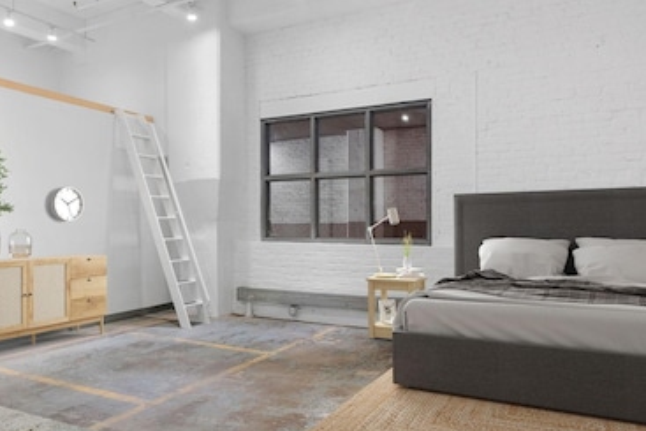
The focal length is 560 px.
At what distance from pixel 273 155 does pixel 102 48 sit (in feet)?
9.54

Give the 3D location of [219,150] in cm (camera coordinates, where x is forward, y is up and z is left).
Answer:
(629, 72, 118)

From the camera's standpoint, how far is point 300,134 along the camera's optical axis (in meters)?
6.64

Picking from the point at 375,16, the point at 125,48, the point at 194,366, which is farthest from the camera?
the point at 125,48

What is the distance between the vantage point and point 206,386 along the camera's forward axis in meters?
3.63

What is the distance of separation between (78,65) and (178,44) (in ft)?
6.78

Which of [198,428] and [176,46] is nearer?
[198,428]

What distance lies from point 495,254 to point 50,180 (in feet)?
14.1

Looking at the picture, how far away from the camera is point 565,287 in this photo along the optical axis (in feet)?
12.2

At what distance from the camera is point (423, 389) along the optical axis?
11.4 ft

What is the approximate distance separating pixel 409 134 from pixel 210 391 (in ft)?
11.8

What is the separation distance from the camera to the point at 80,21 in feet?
24.7

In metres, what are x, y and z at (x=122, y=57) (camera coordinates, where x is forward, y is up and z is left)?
(7.31, 2.04, 2.62)

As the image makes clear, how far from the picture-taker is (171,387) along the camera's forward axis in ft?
11.7

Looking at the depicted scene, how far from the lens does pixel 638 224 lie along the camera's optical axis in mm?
4837

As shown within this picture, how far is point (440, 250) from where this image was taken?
5.62 meters

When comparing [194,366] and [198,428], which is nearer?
[198,428]

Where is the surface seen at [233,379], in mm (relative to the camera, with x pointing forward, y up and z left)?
(3810, -1161, 636)

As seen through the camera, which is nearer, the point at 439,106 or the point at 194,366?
the point at 194,366

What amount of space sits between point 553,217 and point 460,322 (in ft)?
7.13

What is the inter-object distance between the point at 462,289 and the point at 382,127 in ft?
8.99

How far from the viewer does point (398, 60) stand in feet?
19.5

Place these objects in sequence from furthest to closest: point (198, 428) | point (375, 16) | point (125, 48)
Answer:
point (125, 48) → point (375, 16) → point (198, 428)
